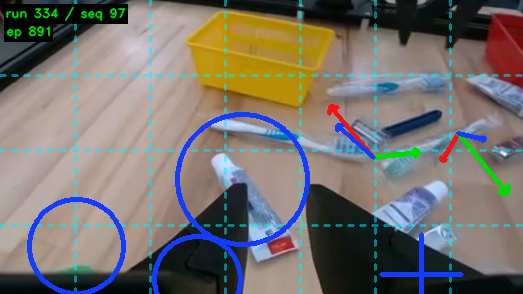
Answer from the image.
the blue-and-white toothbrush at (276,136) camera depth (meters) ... 0.357
